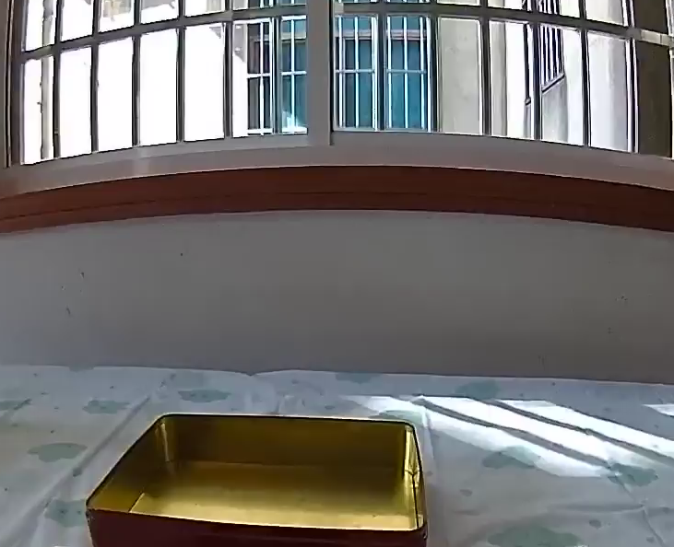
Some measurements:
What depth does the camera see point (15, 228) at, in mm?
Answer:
Maybe 913 millimeters.
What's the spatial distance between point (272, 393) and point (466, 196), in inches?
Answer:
I'd say 15.8 inches.
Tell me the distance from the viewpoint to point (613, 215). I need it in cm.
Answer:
About 79.7 centimeters.
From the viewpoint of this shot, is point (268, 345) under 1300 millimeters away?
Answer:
yes
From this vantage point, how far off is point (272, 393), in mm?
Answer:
Point (272, 393) sits about 689 millimeters away.
